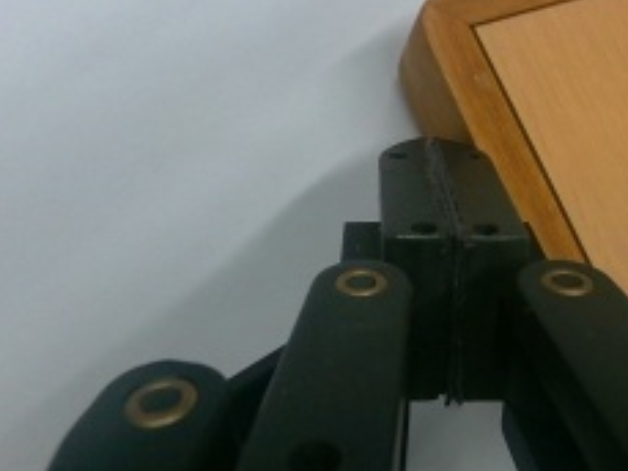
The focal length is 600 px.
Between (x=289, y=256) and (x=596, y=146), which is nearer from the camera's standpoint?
(x=596, y=146)

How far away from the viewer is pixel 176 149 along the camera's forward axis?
11.4cm

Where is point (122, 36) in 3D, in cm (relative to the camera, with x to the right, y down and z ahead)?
(-3.7, -3.9, 12.0)

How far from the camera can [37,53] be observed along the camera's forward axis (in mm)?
117

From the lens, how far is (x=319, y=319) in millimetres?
69

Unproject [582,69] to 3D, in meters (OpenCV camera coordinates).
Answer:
(0.043, -0.027, 0.090)

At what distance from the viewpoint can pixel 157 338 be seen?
105mm

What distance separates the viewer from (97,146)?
11.3 centimetres

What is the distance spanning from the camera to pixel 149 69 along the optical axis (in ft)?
0.388

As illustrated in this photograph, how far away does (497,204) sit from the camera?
8.0cm

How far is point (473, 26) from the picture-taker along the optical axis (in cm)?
9.2

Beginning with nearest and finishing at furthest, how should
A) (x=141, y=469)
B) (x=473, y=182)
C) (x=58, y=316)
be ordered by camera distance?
(x=141, y=469), (x=473, y=182), (x=58, y=316)

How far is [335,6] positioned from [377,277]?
7.4 cm

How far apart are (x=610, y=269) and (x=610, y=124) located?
0.076ft

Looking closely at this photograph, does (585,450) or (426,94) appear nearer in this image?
(585,450)

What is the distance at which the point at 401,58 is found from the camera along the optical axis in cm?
11.9

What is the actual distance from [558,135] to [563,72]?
11 millimetres

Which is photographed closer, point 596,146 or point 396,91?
point 596,146

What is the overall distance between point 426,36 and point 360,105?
0.030 metres

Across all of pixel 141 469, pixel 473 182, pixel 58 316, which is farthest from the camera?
pixel 58 316

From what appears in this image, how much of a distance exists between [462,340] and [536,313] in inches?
0.55

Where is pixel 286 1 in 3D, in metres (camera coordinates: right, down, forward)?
(-0.005, -0.049, 0.125)

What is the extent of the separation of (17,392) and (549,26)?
103 mm
